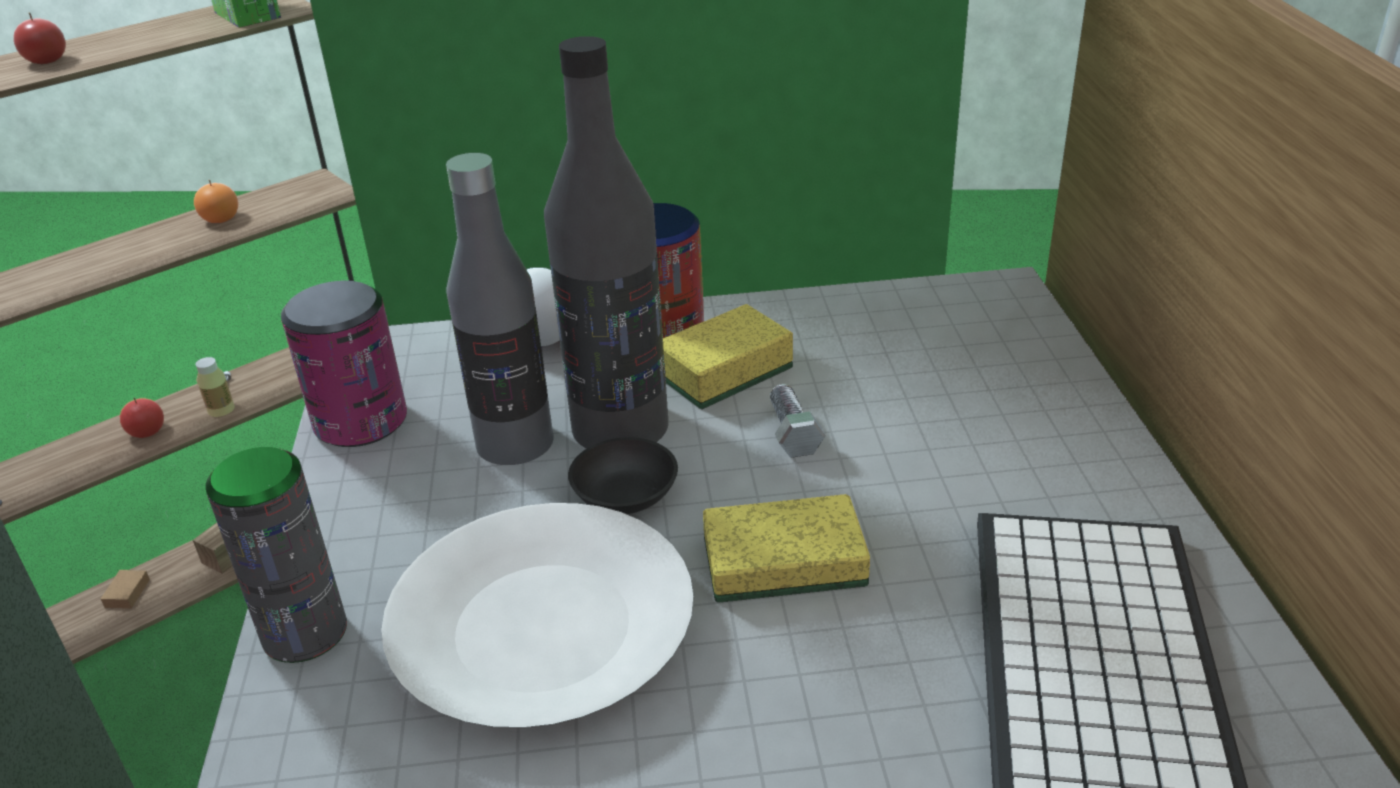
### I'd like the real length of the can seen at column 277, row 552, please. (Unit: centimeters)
13.8

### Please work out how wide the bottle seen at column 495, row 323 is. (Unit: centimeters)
5.8

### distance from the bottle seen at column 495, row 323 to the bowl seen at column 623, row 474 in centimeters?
14.6

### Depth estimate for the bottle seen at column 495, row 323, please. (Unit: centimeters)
82.0

